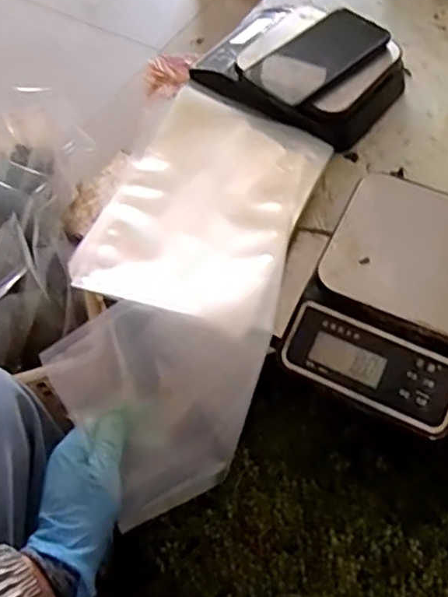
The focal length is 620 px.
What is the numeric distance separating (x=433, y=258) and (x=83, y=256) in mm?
312

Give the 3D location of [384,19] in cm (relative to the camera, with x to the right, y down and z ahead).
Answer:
(21.2, -36.9, 78.8)

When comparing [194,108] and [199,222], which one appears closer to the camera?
[199,222]

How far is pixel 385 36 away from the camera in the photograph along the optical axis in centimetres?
67.4

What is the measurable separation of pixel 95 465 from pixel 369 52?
1.657 ft

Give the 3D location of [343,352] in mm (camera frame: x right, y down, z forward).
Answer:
(101, 43, 524)

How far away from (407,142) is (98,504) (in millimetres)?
477

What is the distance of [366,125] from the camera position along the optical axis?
675 millimetres

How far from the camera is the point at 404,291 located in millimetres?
519

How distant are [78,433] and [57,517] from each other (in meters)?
0.067

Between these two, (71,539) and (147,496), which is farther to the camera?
(147,496)

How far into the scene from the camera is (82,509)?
0.468 m

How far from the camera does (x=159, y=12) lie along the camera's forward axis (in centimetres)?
165.1

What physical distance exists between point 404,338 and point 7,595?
1.120 ft

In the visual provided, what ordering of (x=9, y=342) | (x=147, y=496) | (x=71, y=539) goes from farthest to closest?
(x=9, y=342), (x=147, y=496), (x=71, y=539)

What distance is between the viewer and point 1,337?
0.627m

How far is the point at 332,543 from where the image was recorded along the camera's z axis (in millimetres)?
516

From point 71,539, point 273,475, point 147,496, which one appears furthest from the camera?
point 273,475

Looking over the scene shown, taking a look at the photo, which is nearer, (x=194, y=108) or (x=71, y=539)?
(x=71, y=539)

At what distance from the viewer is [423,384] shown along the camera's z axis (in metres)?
0.504

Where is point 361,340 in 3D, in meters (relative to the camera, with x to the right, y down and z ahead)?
(0.116, 0.034, 0.524)

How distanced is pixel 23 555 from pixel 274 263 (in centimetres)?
30.4

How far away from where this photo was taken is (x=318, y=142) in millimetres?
663
